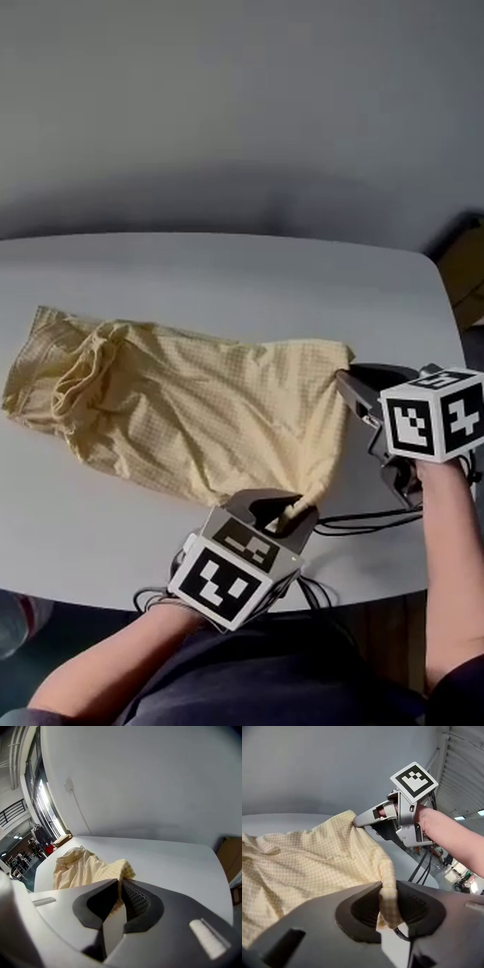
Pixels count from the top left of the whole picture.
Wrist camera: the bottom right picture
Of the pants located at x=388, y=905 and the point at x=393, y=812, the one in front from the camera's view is the pants located at x=388, y=905.
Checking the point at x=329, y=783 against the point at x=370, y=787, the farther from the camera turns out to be the point at x=370, y=787.
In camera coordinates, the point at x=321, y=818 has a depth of 371 mm.
